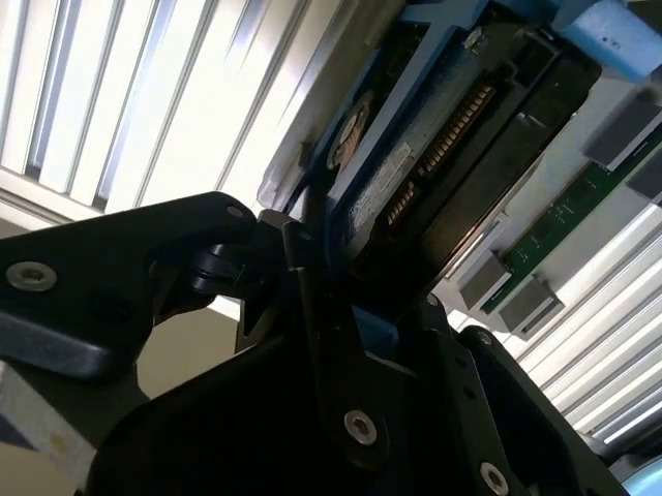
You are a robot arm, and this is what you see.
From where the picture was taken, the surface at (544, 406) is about 9.5 centimeters away.
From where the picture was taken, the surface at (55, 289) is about 6.7 centimeters away.
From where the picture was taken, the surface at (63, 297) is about 6.7 centimeters away.
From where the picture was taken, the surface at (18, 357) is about 6.2 centimeters away.
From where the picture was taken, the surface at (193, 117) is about 23.4 centimeters away.
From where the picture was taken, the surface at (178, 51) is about 21.6 centimeters away.
